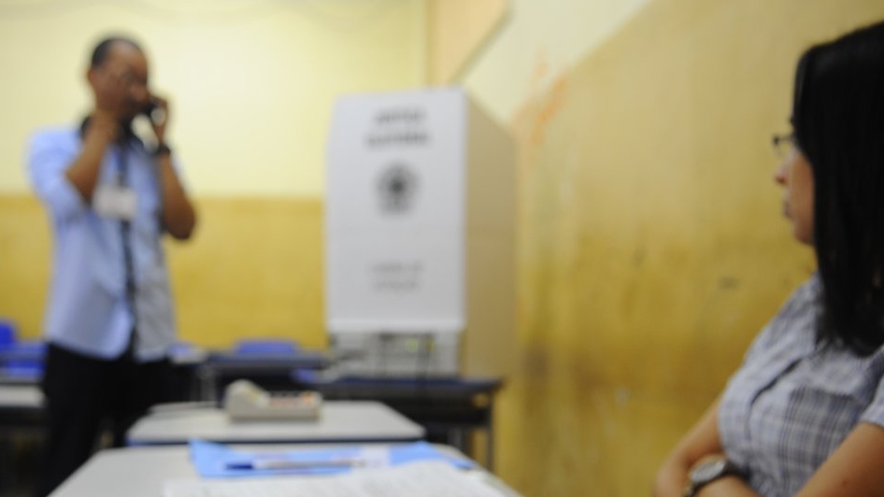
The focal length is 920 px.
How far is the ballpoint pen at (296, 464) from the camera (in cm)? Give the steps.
Opposite edges: (225, 463), (367, 463)
Real span across the view ≈ 19.6 cm
Span in pixels = 367 - 225 = 142 px
Distance = focal length × real span / span in pixels = 920 × 19.6 / 142 = 127.0 cm
